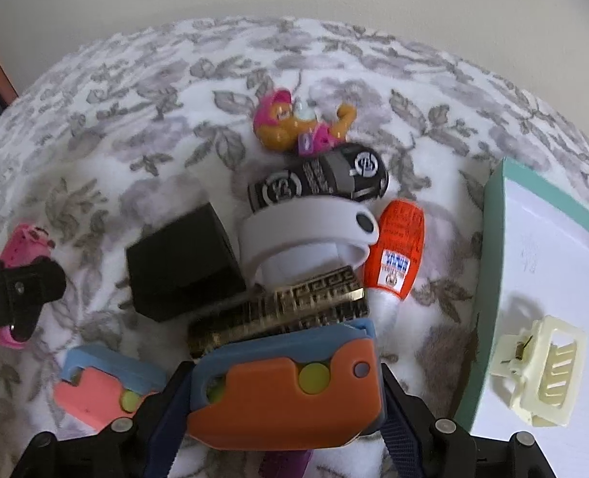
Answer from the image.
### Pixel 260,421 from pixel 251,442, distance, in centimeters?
1.0 centimeters.

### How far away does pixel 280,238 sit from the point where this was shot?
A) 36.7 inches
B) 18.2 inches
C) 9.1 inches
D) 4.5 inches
D)

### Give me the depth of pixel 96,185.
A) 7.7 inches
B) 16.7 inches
A)

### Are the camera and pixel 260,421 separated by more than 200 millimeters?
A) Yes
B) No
B)

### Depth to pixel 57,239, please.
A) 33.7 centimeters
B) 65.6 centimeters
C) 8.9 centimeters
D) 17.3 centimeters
D)

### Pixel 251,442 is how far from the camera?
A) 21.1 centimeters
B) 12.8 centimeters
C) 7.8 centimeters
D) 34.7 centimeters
C)

